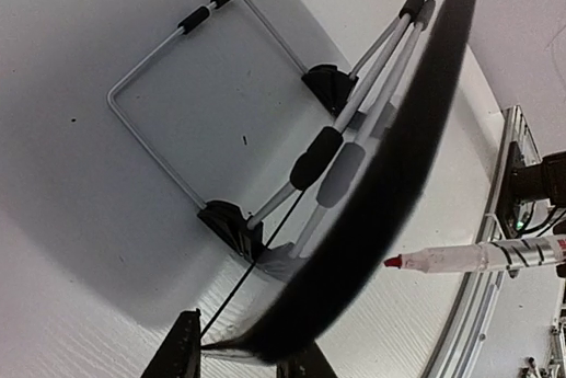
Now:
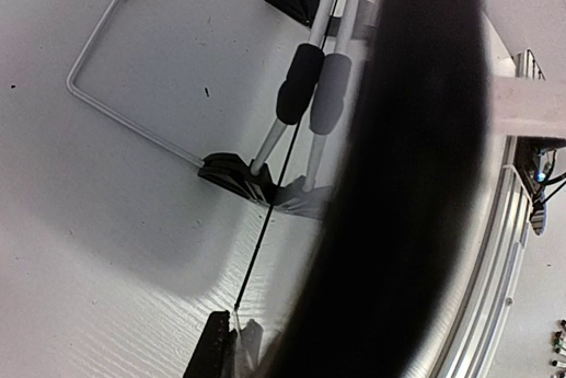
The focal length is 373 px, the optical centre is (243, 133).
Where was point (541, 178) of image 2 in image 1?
[519, 226]
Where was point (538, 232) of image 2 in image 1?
[512, 275]
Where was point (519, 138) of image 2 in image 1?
[502, 188]
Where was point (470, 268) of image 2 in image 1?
[449, 307]
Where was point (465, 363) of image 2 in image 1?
out of view
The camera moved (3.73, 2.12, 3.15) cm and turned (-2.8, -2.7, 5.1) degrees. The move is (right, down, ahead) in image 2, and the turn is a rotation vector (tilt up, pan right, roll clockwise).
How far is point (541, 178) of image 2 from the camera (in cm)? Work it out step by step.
In image 1: (519, 226)
Lens distortion: too large to triangulate
Depth by eye ≈ 46.0 cm
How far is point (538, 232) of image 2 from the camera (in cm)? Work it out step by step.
In image 1: (512, 275)
Lens distortion: too large to triangulate
Depth by eye ≈ 45.3 cm
